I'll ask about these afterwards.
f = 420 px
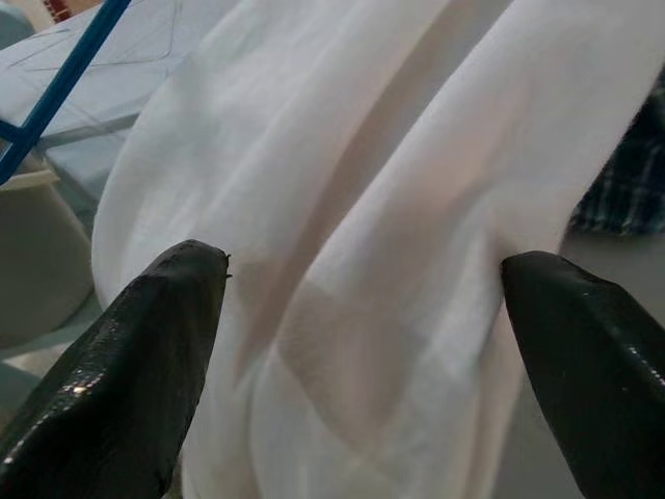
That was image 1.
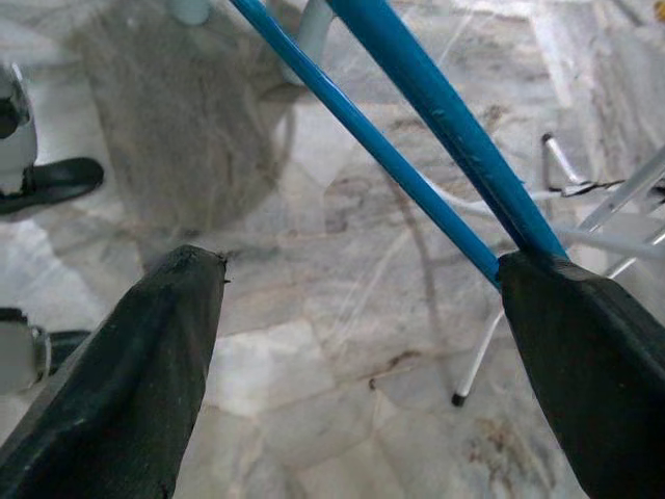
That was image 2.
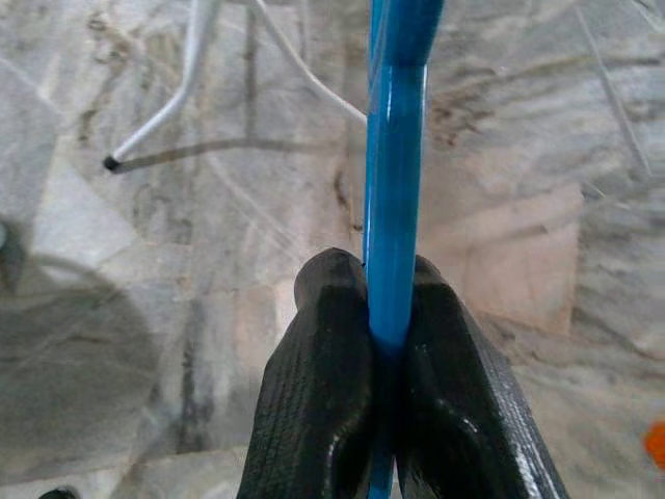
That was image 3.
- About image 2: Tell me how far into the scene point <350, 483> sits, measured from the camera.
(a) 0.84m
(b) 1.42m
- (a)
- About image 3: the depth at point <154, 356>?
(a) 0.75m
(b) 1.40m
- (a)
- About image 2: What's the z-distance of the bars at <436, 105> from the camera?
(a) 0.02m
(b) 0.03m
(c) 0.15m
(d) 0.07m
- (d)
